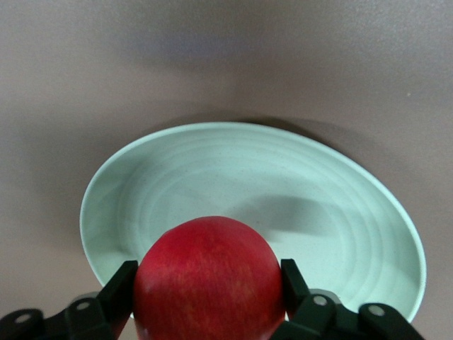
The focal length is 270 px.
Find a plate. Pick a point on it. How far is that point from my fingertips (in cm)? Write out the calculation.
Where the fingertips would meet: at (210, 270), depth ≈ 16.4 cm
Plate: at (324, 214), depth ≈ 16.4 cm
Ahead = object depth − fingertip depth = 16.4 − 16.4 = 0.0 cm
Right of the fingertips ≈ 6.9 cm
Down from the fingertips ≈ -3.4 cm
Straight-line distance = √(ahead² + right² + down²) = √(0.0² + 6.9² + (-3.4)²) = 7.7 cm
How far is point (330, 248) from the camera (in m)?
0.175
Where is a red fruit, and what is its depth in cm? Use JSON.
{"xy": [208, 283], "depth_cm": 11.5}
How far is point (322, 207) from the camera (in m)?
0.162
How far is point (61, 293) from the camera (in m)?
0.283
